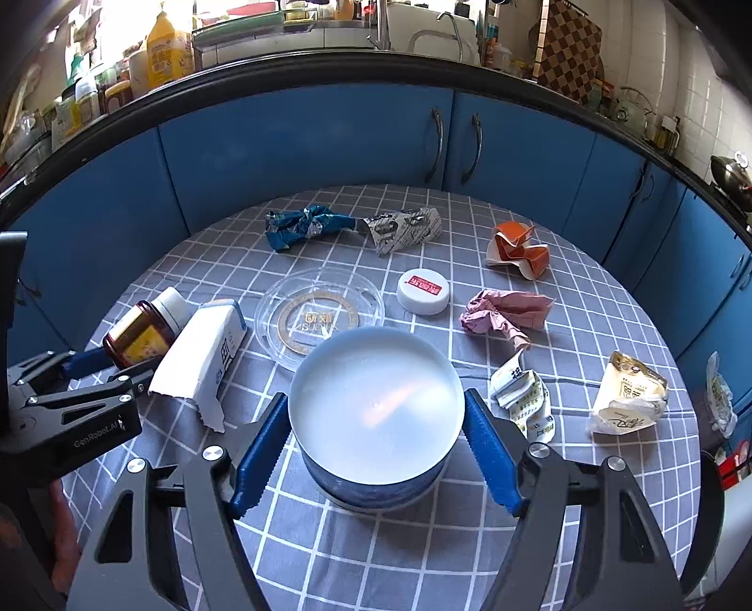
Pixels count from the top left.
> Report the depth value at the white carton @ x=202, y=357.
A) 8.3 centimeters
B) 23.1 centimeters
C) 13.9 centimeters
C
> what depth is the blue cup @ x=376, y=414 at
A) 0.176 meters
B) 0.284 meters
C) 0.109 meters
C
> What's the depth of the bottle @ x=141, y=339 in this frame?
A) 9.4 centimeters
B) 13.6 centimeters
B
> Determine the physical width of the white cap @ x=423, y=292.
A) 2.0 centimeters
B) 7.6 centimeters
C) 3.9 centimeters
C
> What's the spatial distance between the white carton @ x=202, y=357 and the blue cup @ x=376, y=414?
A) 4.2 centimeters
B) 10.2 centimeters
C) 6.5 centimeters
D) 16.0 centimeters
B
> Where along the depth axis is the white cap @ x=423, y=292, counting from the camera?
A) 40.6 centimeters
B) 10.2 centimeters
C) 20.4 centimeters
C
